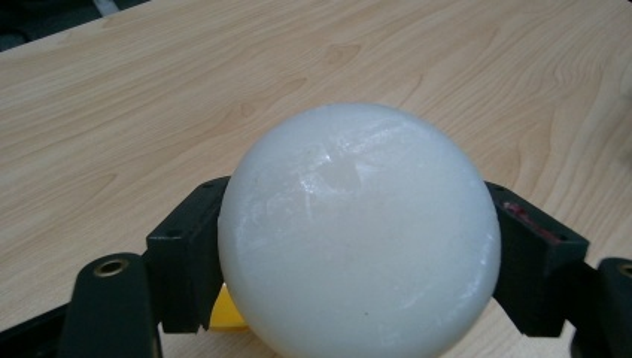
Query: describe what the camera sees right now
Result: A shiny whitish ball sits between two black gripper fingers above a light wood-grain surface, with a bit of something yellow partly hidden behind it.
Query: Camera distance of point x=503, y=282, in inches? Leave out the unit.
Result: 3.1
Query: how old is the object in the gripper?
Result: I can't tell its age from a photo.
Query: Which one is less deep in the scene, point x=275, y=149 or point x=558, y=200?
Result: point x=275, y=149
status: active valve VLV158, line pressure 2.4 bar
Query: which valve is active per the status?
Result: Valve VLV158
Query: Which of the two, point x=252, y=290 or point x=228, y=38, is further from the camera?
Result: point x=228, y=38
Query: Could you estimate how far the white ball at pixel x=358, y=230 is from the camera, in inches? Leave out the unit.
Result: 2.6
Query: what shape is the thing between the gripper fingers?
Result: It looks round, like a ball.
